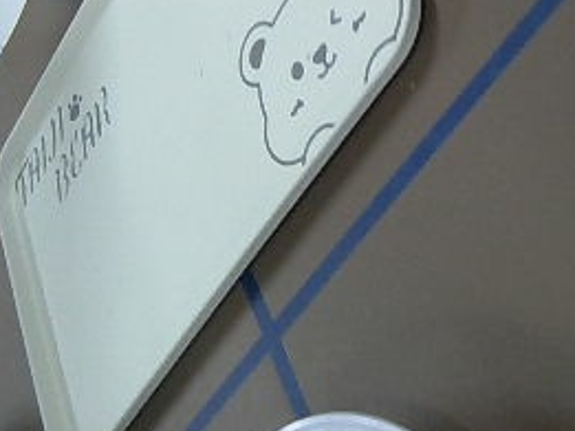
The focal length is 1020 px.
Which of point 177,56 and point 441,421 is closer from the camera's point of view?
point 441,421

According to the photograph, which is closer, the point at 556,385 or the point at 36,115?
the point at 556,385

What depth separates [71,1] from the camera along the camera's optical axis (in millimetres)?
722

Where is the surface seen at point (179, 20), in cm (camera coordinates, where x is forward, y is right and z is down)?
(59.8, -6.3, -11.4)

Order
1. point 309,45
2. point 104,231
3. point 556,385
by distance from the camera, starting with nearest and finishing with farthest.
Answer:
point 556,385, point 309,45, point 104,231

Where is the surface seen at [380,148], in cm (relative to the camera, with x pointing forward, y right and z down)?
(44.8, 4.1, -2.9)

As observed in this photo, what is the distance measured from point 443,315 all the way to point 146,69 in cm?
29.2

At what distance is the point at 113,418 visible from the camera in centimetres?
60.0

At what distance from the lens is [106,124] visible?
65.6 cm

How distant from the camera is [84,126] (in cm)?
68.2

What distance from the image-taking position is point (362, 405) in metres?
0.44

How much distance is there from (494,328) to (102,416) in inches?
11.77

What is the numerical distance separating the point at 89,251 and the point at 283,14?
0.22 meters

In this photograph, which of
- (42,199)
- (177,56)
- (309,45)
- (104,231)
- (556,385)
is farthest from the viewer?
(42,199)

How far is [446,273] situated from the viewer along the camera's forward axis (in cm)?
40.8

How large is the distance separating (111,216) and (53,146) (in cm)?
10.7

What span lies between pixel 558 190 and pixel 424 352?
91mm

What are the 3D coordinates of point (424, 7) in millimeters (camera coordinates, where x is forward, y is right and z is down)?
(433, 59, -90)

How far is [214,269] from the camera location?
0.54 meters

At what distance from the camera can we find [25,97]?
2.540ft

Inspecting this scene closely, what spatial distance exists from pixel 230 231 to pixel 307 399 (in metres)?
0.10

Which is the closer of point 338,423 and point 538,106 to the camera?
point 538,106

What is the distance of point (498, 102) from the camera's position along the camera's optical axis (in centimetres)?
39.3
